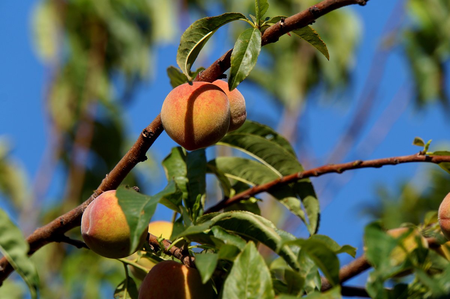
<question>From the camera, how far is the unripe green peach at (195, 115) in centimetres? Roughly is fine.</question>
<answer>Somewhere near 67 cm.</answer>
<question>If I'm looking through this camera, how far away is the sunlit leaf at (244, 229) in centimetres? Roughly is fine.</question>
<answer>The sunlit leaf at (244, 229) sits about 63 cm away.</answer>
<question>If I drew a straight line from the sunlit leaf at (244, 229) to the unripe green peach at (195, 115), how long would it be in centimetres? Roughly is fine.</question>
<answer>roughly 11 cm</answer>
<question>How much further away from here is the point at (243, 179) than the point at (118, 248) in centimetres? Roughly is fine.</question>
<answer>Estimated 20 cm.</answer>
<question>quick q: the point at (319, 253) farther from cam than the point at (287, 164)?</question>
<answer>no</answer>
